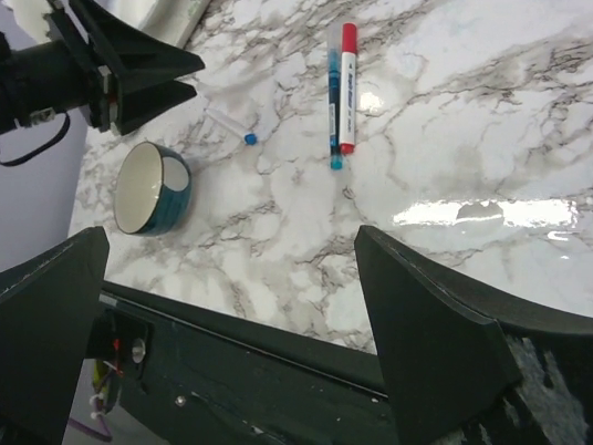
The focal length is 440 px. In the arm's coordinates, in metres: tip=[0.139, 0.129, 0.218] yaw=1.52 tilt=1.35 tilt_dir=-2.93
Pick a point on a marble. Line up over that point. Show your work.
Marble: at (474, 163)
Spot straight below the gripper: (479, 285)
Error right in the picture ≈ 0.013 m
Error up in the picture ≈ 0.081 m
Picture right, in the arm's axes = (cos(yaw), sin(yaw)) = (cos(1.52), sin(1.52)) = (0.051, 0.999)
Picture up, in the arm's axes = (-sin(yaw), cos(yaw)) = (-0.999, 0.051)
Move = error right * picture right + error up * picture up = 0.013 * (0.051, 0.999) + 0.081 * (-0.999, 0.051) = (-0.080, 0.017) m
Target = tip + move = (0.139, 0.129) + (-0.080, 0.017) = (0.059, 0.146) m
Length of the move = sqrt((-0.080)^2 + 0.017^2) = 0.082 m
Lined up before moving (within 0.02 m)? 0.082 >= 0.02, so no
